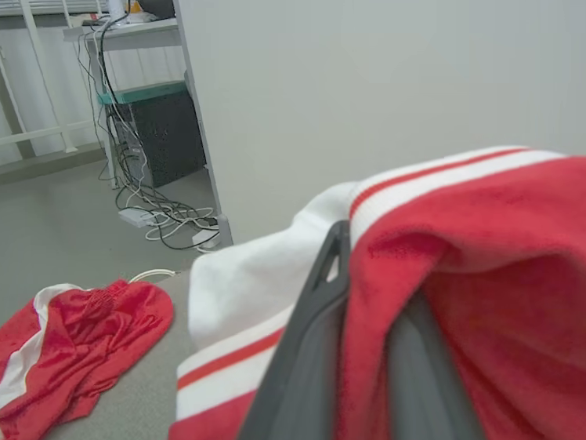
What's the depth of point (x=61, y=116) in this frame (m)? 2.533 m
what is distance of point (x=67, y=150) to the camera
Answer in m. 2.568 m
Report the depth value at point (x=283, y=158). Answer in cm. 87.9 cm
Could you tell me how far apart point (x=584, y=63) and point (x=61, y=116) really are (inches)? 109.2 in
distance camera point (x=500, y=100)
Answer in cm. 48.4 cm
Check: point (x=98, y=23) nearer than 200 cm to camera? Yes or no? yes
